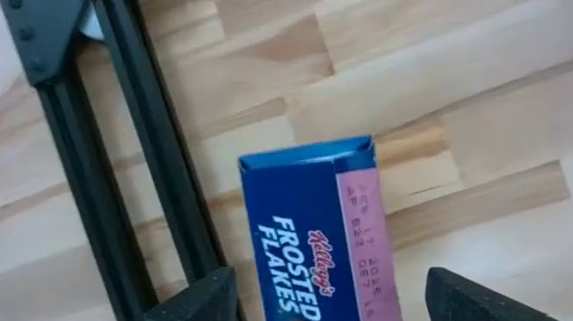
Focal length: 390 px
The range from the camera to the blue cereal box @ column 311, row 183 is 107 millimetres.
Compared with the fingertips, the blue cereal box @ column 311, row 183 sits off to the side by 6 millimetres left.
From the hand camera's perspective, the blue cereal box @ column 311, row 183 is offset from the gripper centerline by 28 millimetres up.
